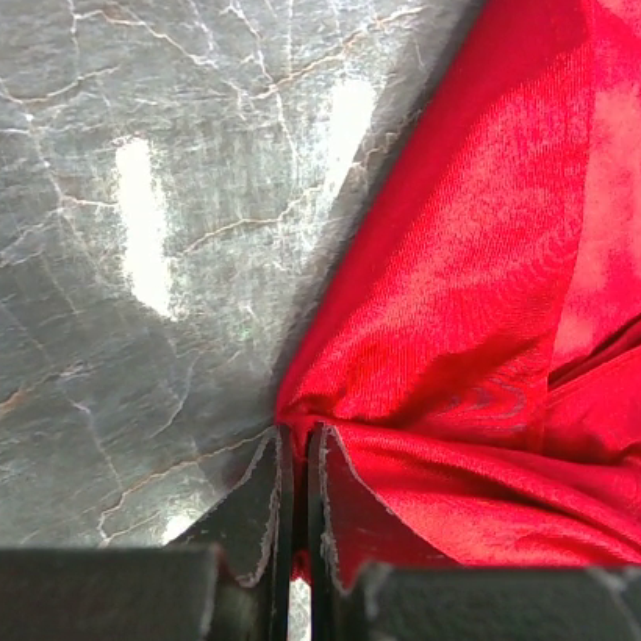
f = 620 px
Q1. Exercise: find the lateral displacement from the fingertips to the red cloth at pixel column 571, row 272. Roughly is fine.
A1. 7cm right

Q2. What is the projected distance from the fingertips to the red cloth along the approach direction? Roughly is fine.
A2. 5cm

